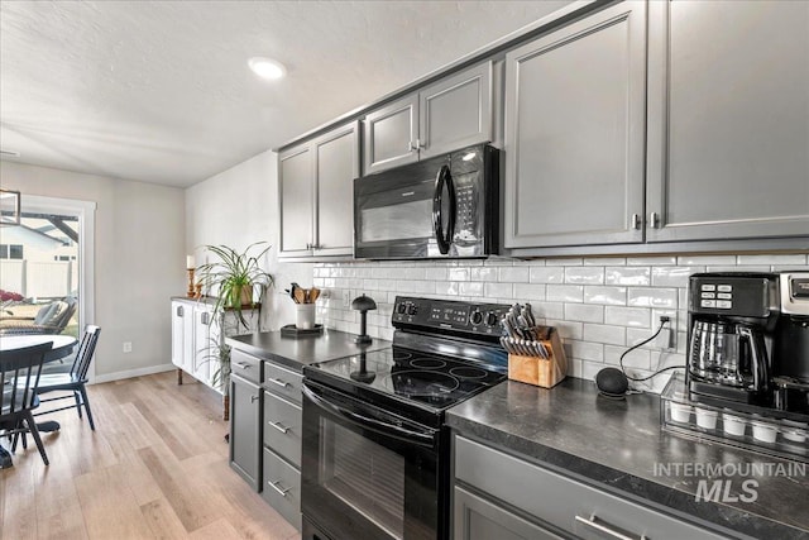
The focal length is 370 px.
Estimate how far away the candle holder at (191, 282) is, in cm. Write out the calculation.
Opposite edges: (191, 267), (191, 298)
Physical span ≈ 34.8 cm
Span in the image = 298 − 267 = 31 px
Depth = focal length × physical span / span in the image = 370 × 34.8 / 31 = 415.4 cm
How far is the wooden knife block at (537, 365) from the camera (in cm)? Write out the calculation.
Opposite edges: (538, 325), (538, 387)
Physical span ≈ 24.2 cm
Span in the image = 387 − 325 = 62 px
Depth = focal length × physical span / span in the image = 370 × 24.2 / 62 = 144.4 cm
